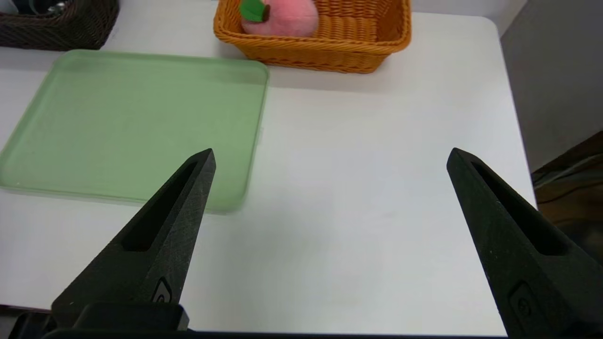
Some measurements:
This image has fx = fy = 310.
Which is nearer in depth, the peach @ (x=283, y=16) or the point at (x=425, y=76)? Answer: The peach @ (x=283, y=16) is nearer the lens.
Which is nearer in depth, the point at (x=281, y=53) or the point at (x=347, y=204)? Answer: The point at (x=347, y=204) is nearer the lens.
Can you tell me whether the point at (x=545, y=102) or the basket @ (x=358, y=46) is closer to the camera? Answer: The basket @ (x=358, y=46) is closer.
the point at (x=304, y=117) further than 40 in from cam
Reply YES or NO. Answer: NO
